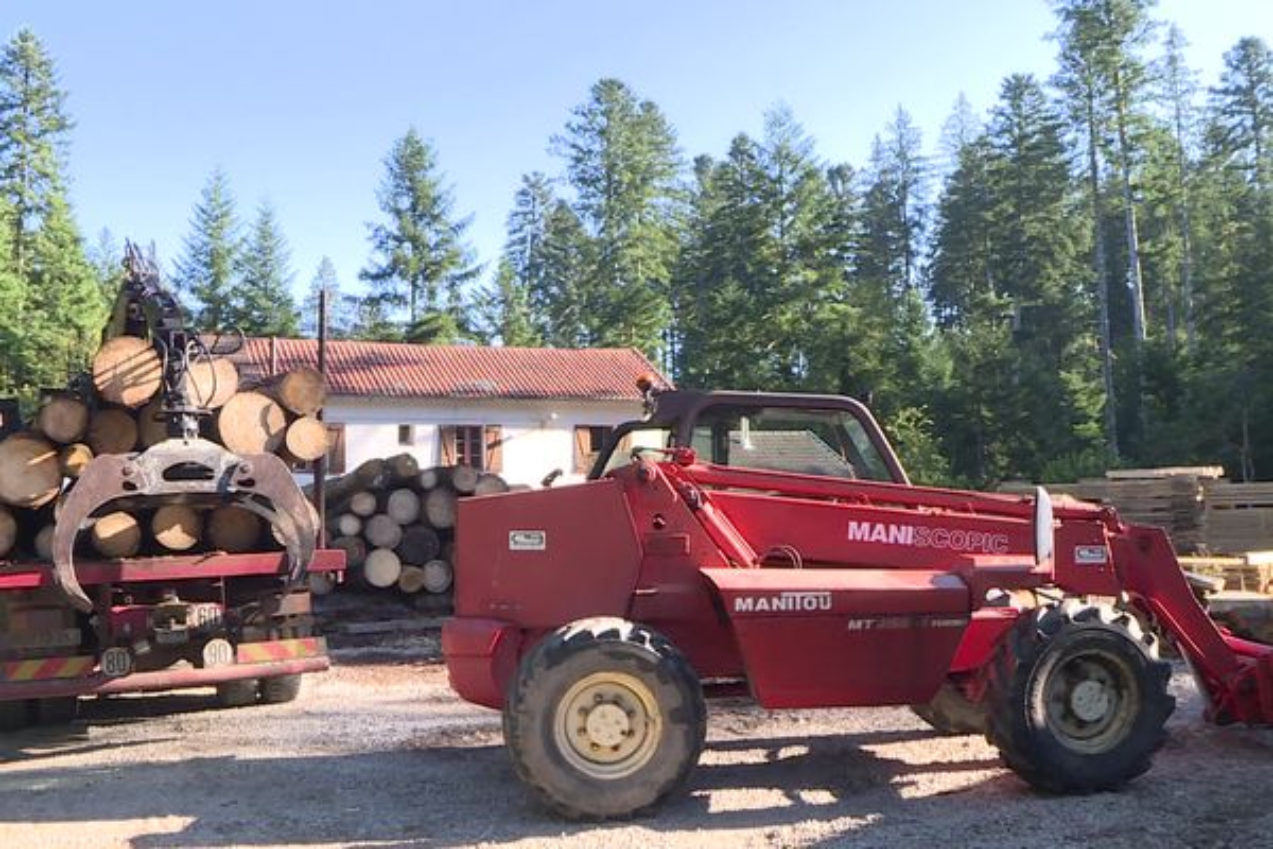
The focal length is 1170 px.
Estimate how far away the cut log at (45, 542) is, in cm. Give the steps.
Opposite edges: (46, 525), (43, 561)
Real span ≈ 27.2 cm
Span in the image = √((46 − 43)² + (561 − 525)²) = 36 px
Depth = focal length × real span / span in the image = 1170 × 27.2 / 36 = 884.0 cm
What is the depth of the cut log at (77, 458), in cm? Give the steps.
Opposite edges: (59, 456), (95, 456)
Real span ≈ 26.9 cm
Span in the image = 95 − 59 = 36 px
Depth = focal length × real span / span in the image = 1170 × 26.9 / 36 = 874.2 cm
